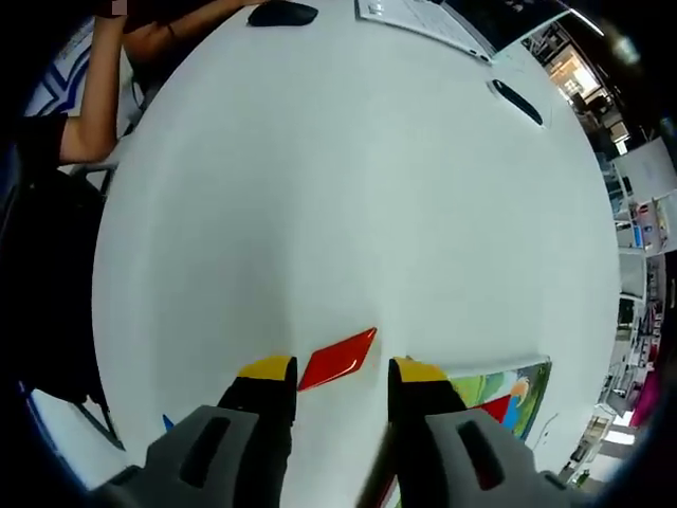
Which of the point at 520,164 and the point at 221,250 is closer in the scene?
the point at 221,250

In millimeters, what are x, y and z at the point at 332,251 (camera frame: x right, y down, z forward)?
(-6, -3, 140)

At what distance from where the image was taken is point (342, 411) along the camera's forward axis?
0.413 ft

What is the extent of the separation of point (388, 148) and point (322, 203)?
0.072m

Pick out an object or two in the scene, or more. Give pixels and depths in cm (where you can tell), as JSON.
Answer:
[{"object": "white table", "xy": [339, 191], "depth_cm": 14.7}, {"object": "pattern sheet", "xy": [515, 394]}]

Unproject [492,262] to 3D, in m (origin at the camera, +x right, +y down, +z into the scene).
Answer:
(0.129, 0.006, 0.159)

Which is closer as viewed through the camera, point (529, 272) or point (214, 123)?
point (214, 123)

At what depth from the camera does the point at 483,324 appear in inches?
5.93

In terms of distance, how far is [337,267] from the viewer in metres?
0.139

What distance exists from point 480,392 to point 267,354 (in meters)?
0.157

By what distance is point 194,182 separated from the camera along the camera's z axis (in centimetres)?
13.2

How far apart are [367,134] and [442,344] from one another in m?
0.169

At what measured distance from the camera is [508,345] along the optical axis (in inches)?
6.00

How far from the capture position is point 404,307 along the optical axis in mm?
142

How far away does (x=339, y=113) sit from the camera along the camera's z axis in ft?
0.513

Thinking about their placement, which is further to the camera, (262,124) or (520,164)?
(520,164)

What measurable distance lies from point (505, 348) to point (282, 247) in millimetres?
208

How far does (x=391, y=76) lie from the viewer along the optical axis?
0.175 m
